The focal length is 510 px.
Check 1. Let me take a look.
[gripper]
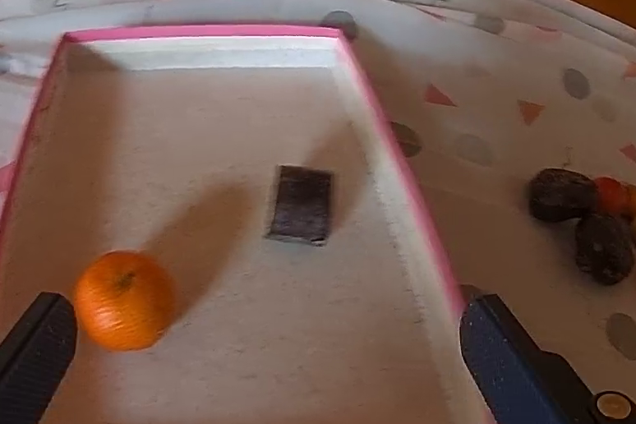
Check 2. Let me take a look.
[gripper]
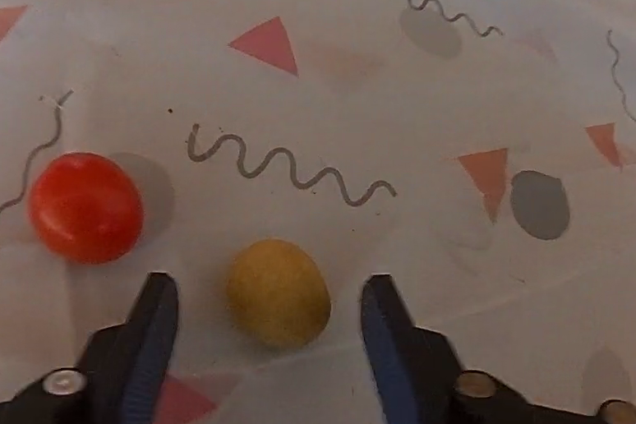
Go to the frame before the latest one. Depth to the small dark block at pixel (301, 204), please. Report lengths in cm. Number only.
21.5

